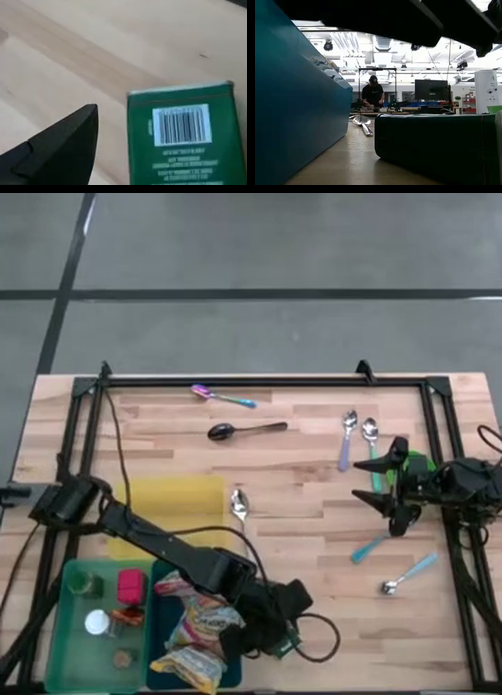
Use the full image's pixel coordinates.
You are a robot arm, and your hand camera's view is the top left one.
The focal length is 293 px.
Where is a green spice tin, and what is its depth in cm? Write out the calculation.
Pixel: (188, 152)
Edges: (128, 157), (242, 152)
Apparent size = sqrt((242 - 128)^2 + (157 - 152)^2) = 114 px
Actual size: about 5.6 cm
Distance from the camera = focal length * actual size / apparent size = 293 * 5.6 / 114 = 14.4 cm
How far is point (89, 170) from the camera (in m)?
0.096
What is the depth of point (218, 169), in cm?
13.7
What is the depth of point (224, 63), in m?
0.185
